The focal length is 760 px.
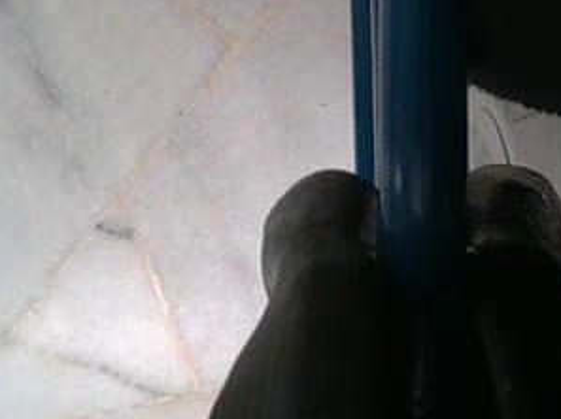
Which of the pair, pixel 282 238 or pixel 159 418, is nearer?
pixel 282 238

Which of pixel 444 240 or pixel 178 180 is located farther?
pixel 178 180

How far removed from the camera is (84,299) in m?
0.64

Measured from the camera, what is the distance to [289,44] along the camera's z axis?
565 mm

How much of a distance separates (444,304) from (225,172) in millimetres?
529

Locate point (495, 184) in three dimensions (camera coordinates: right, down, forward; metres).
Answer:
(0.026, -0.003, 0.088)

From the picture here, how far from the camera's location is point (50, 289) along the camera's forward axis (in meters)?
0.64

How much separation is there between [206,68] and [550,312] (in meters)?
0.53

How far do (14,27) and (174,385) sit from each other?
31.7cm

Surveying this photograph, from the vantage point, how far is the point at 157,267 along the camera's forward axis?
627 mm

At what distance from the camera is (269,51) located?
0.57 meters

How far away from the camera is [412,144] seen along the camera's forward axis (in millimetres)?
72

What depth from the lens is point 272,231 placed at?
0.09 m

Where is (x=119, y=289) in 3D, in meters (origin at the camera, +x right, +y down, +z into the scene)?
(-0.131, 0.066, 0.635)

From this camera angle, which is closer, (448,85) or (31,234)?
(448,85)

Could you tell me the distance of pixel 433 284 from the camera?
0.07 m

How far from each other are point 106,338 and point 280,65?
10.70 inches

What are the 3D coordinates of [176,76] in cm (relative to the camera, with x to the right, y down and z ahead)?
(-7.9, -10.2, 58.5)

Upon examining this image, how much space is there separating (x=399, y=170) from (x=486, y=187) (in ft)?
0.06

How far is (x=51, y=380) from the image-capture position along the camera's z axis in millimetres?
661

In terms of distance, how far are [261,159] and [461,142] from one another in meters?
0.52
